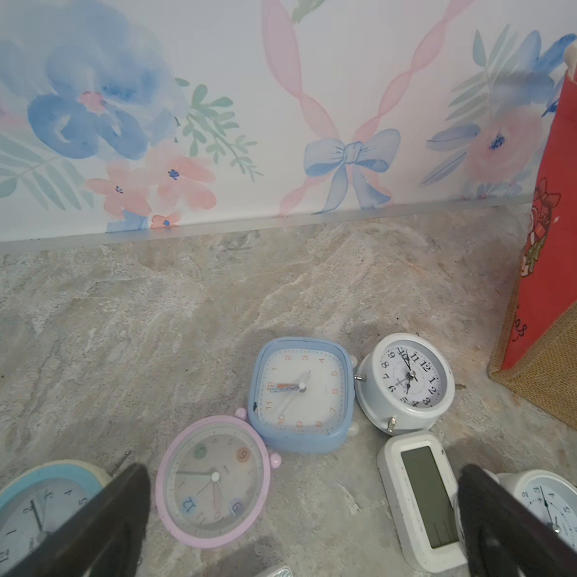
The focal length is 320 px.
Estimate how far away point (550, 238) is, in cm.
28.7
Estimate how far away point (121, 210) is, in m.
0.412
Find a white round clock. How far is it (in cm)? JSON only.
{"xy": [405, 382], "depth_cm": 30.4}
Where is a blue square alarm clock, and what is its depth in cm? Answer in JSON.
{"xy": [303, 395], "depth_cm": 28.2}
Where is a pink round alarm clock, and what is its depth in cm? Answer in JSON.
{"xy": [213, 482], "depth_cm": 24.7}
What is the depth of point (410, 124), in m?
0.447
